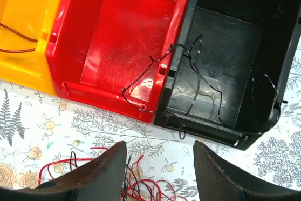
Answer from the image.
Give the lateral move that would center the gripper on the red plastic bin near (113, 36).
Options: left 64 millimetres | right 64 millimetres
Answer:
left 64 millimetres
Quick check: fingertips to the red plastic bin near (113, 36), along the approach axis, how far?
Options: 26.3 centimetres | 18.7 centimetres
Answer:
18.7 centimetres
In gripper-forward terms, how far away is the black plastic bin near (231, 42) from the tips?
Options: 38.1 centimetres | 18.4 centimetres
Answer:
18.4 centimetres
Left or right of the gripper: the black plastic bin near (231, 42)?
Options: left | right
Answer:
right
